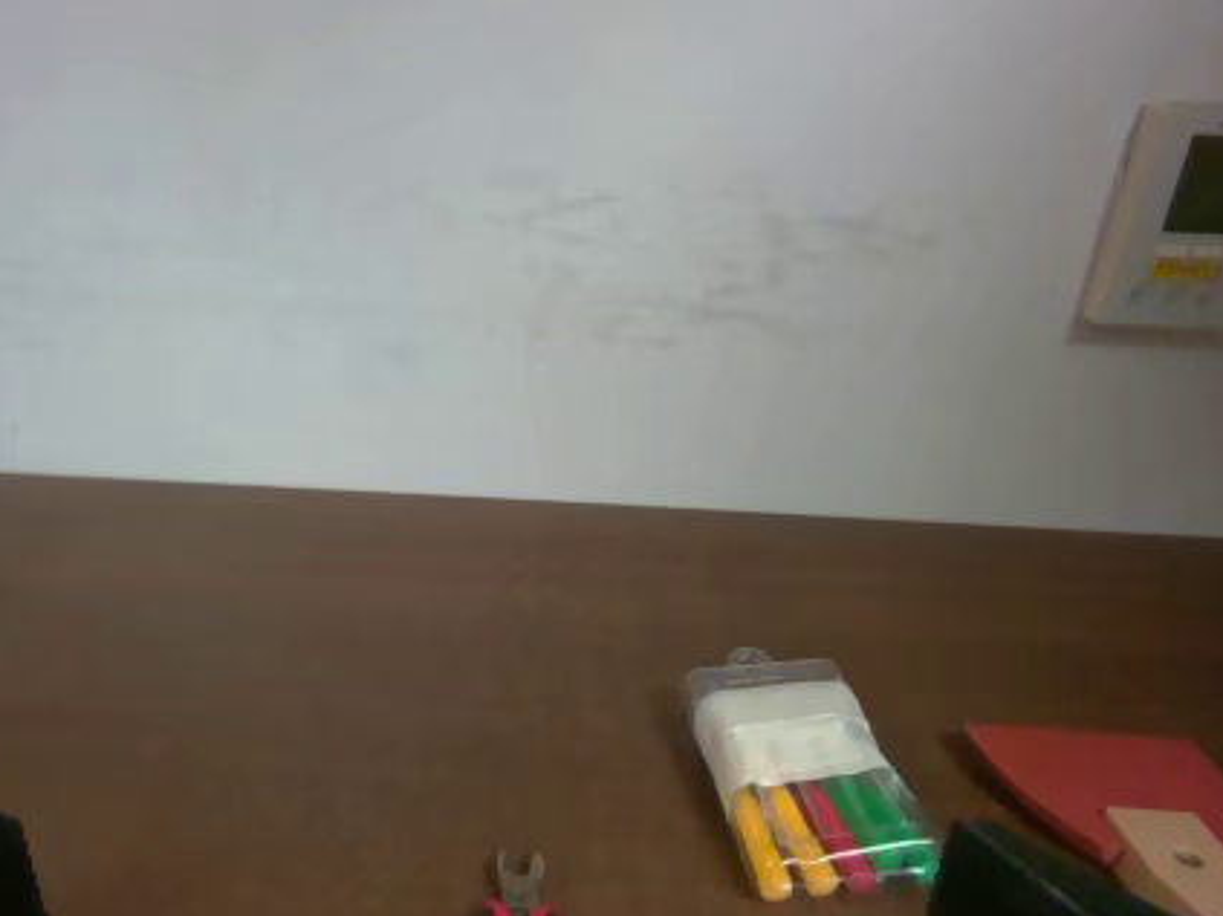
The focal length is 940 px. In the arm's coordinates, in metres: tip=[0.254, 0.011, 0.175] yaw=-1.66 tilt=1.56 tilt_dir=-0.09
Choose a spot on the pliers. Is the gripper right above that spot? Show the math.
Pliers: pixel (521, 905)
Going straight down, the gripper lands: below the picture
Gap right in the picture ≈ 0.022 m
Gap up in the picture ≈ 0.159 m
Picture right, in the arm's axes = (cos(yaw), sin(yaw)) = (cos(-1.66), sin(-1.66)) = (-0.089, -0.996)
Picture up, in the arm's axes = (-sin(yaw), cos(yaw)) = (0.996, -0.089)
Move = gap right · picture right + gap up · picture up = 0.022 · (-0.089, -0.996) + 0.159 · (0.996, -0.089) = (0.156, -0.036) m
Goal = tip + move = (0.254, 0.011) + (0.156, -0.036) = (0.410, -0.025) m
Length of the move = √(0.156² + (-0.036)²) = 0.160 m
Lined up (within 0.02 m)? 0.160 ≥ 0.02, so no
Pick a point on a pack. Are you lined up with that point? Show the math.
Pack: pixel (808, 781)
Going straight down, the gripper lands: below the picture
Gap right in the picture ≈ 0.128 m
Gap up in the picture ≈ 0.201 m
Picture right, in the arm's axes = (cos(yaw), sin(yaw)) = (cos(-1.66), sin(-1.66)) = (-0.089, -0.996)
Picture up, in the arm's axes = (-sin(yaw), cos(yaw)) = (0.996, -0.089)
Move = gap right · picture right + gap up · picture up = 0.128 · (-0.089, -0.996) + 0.201 · (0.996, -0.089) = (0.189, -0.145) m
Goal = tip + move = (0.254, 0.011) + (0.189, -0.145) = (0.443, -0.134) m
Length of the move = √(0.189² + (-0.145)²) = 0.238 m
Lined up (within 0.02 m)? 0.238 ≥ 0.02, so no
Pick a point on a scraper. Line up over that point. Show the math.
Scraper: pixel (1134, 810)
Going straight down, the gripper lands: below the picture
Gap right in the picture ≈ 0.259 m
Gap up in the picture ≈ 0.206 m
Picture right, in the arm's axes = (cos(yaw), sin(yaw)) = (cos(-1.66), sin(-1.66)) = (-0.089, -0.996)
Picture up, in the arm's axes = (-sin(yaw), cos(yaw)) = (0.996, -0.089)
Move = gap right · picture right + gap up · picture up = 0.259 · (-0.089, -0.996) + 0.206 · (0.996, -0.089) = (0.182, -0.276) m
Goal = tip + move = (0.254, 0.011) + (0.182, -0.276) = (0.436, -0.265) m
Length of the move = √(0.182² + (-0.276)²) = 0.331 m
Lined up to begin with (within 0.02 m)? 0.331 ≥ 0.02, so no
